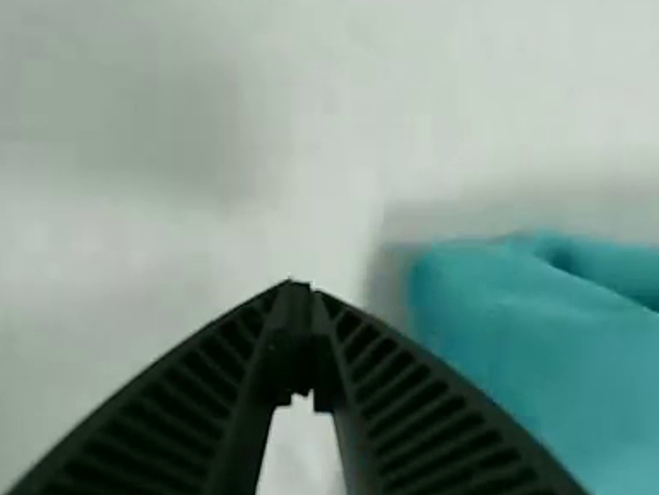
What's the camera's distance to pixel (x=129, y=273), in cm? No need to be exact. Answer: 15 cm
Pixel (x=384, y=398) is how far from the camera, in cm? No need to be exact. Answer: 10 cm
Tell me how far it is between pixel (x=384, y=398) and pixel (x=83, y=93). Measure in cm. No need to be exact. Answer: 8 cm
Camera distance of pixel (x=83, y=93), in cm? No need to be exact. Answer: 14 cm
what is distance between pixel (x=129, y=273) and pixel (x=601, y=62)
Measure in cm. No need to be exact. Answer: 10 cm
From this vantage point, how far off is pixel (x=601, y=62), in cm? No need to be exact. Answer: 14 cm
